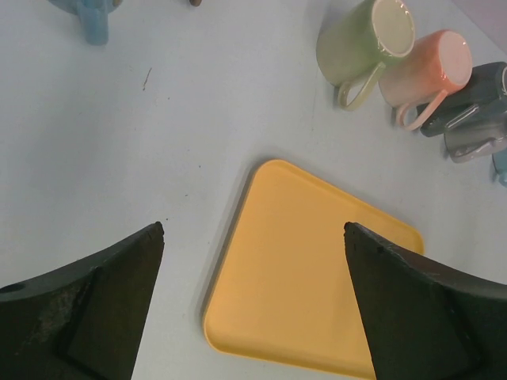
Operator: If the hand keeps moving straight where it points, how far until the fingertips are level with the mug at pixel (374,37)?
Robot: about 26.1 cm
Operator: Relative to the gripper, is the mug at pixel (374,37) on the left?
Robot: no
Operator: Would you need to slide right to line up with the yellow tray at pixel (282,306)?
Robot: yes
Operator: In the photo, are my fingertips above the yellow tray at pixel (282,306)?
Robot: yes
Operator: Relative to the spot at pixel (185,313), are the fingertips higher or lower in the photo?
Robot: higher
